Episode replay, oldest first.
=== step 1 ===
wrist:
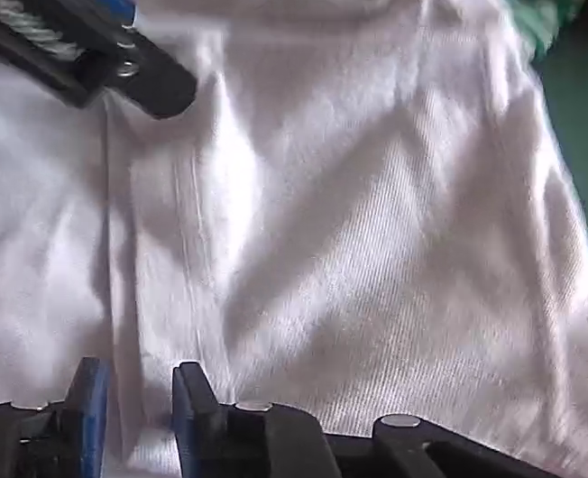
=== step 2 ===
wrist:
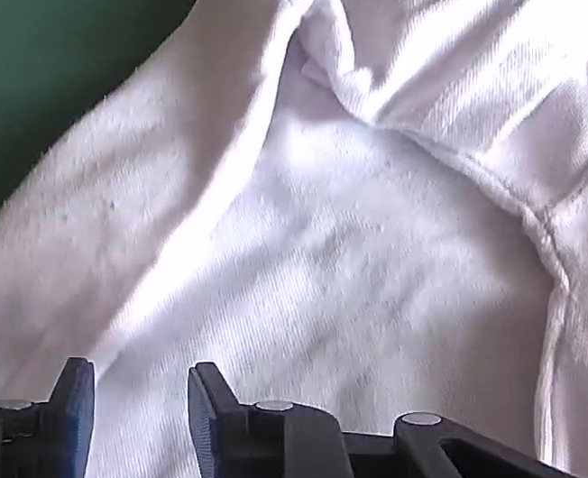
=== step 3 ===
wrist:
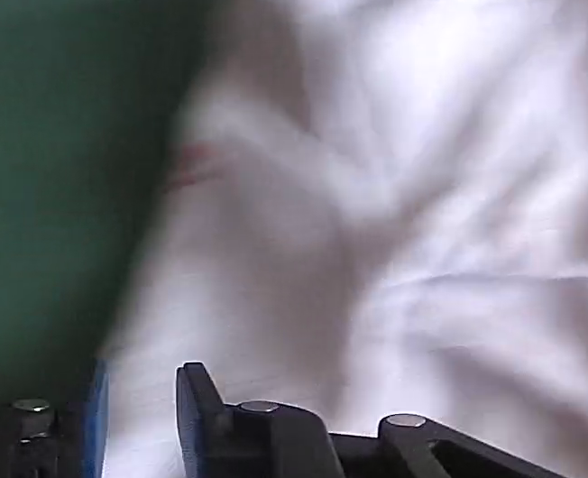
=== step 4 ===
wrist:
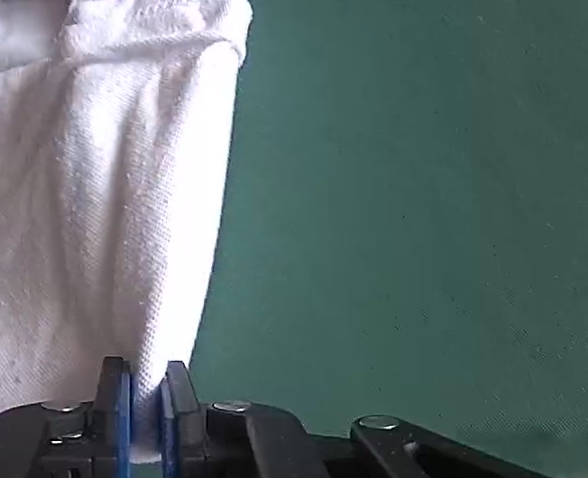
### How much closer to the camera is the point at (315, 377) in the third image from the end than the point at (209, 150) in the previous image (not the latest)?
6.4 cm

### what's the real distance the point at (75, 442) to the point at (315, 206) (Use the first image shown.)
roughly 13.8 cm

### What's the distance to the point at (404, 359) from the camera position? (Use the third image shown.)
roughly 18.7 cm

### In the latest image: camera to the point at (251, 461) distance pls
roughly 8.6 cm

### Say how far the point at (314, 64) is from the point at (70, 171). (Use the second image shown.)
roughly 9.1 cm

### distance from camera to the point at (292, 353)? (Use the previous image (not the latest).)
roughly 19.1 cm

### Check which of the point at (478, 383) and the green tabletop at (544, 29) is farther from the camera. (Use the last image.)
the green tabletop at (544, 29)

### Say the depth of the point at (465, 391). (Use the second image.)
roughly 16.1 cm

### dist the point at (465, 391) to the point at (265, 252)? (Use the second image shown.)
roughly 7.2 cm

